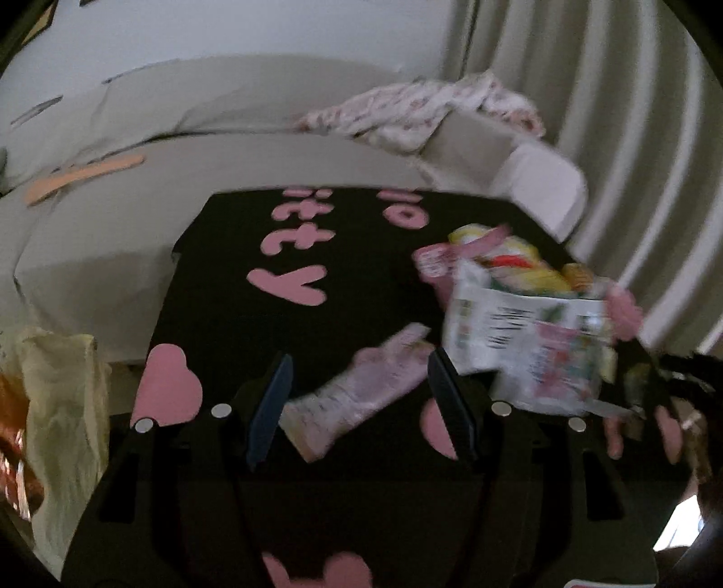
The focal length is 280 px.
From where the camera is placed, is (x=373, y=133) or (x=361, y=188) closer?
(x=361, y=188)

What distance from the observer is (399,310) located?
0.737 feet

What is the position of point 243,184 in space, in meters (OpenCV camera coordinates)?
(-0.203, -0.182, 0.436)

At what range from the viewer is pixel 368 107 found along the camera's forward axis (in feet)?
2.442

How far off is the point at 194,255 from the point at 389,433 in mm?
239

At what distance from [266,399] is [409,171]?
64.8cm

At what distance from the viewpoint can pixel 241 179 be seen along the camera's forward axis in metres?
0.451

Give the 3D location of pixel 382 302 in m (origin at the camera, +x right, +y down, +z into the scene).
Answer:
(0.019, 0.012, 0.229)

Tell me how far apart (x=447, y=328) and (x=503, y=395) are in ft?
0.208

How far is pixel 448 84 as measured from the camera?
2.173ft

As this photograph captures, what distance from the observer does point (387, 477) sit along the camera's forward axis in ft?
0.423

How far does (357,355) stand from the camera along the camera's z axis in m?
0.189

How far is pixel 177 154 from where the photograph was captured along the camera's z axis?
51.9cm

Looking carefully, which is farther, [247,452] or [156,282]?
[156,282]

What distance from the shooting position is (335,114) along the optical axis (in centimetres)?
74.9

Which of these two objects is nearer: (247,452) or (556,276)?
(247,452)

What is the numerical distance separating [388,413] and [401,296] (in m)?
0.106
